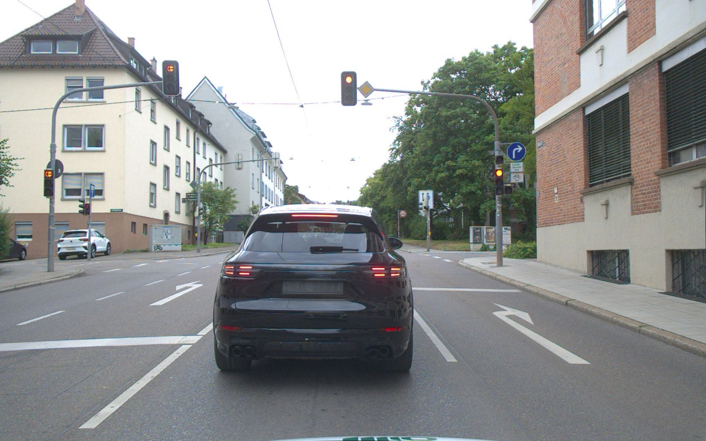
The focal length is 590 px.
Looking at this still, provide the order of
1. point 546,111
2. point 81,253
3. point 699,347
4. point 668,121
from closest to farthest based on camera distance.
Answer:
point 699,347 → point 668,121 → point 546,111 → point 81,253

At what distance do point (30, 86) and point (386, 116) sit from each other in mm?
29797

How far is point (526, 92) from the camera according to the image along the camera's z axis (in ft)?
82.5

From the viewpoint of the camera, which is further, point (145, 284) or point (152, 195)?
point (152, 195)

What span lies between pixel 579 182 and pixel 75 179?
1230 inches

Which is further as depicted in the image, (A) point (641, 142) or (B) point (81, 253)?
(B) point (81, 253)

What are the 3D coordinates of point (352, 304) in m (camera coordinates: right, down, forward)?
(-0.06, 0.78, 5.55)

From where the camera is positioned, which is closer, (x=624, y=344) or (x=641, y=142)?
(x=624, y=344)

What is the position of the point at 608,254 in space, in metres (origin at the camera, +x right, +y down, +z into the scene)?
(6.40, 0.92, 15.23)

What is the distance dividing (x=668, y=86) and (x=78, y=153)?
34.3 m

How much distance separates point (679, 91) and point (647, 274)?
3.71 meters

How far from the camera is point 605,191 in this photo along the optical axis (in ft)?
48.8

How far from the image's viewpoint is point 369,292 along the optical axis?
5368 millimetres

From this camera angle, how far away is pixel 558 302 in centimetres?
1184

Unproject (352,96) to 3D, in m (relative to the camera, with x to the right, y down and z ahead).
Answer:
(-0.19, -3.73, 19.27)

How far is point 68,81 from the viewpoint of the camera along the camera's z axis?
1465 inches

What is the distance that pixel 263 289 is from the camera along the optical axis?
17.7 ft

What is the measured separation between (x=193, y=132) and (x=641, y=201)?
46.5 meters

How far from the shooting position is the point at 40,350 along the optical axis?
735 cm

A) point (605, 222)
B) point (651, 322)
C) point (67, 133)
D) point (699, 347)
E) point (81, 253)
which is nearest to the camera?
point (699, 347)

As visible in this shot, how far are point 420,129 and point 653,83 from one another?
40697mm

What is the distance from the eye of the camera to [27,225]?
36.6 m

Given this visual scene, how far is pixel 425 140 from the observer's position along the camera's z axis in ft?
146
